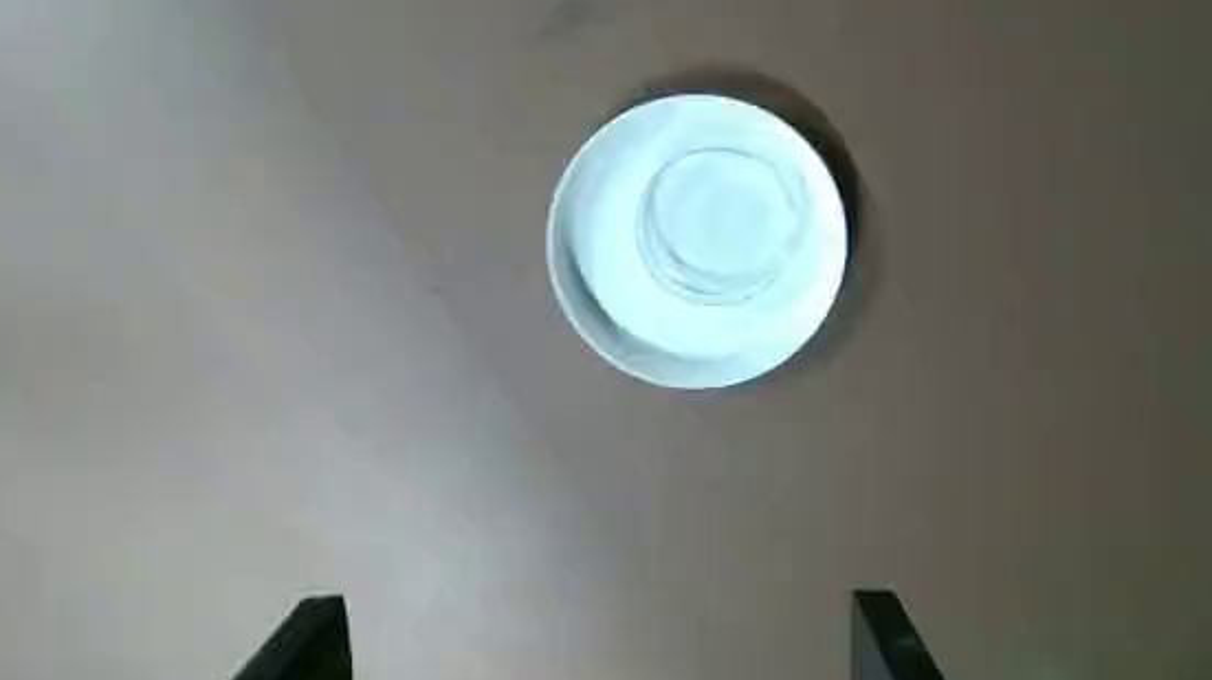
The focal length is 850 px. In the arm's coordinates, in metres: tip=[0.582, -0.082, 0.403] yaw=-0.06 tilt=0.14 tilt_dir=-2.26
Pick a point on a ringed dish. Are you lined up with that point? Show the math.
Ringed dish: pixel (700, 238)
Spot straight below the gripper: (692, 248)
Offset right in the image ≈ 0.005 m
Offset up in the image ≈ 0.006 m
Image right, in the arm's axes = (cos(yaw), sin(yaw)) = (cos(-0.06), sin(-0.06)) = (0.998, -0.060)
Image up, in the arm's axes = (-sin(yaw), cos(yaw)) = (0.060, 0.998)
Move = offset right * image right + offset up * image up = 0.005 * (0.998, -0.060) + 0.006 * (0.060, 0.998) = (0.005, 0.006) m
Target = tip + move = (0.582, -0.082) + (0.005, 0.006) = (0.587, -0.076) m
Length of the move = sqrt(0.005^2 + 0.006^2) = 0.008 m
Lined up (within 0.02 m)? 0.008 < 0.02, so yes
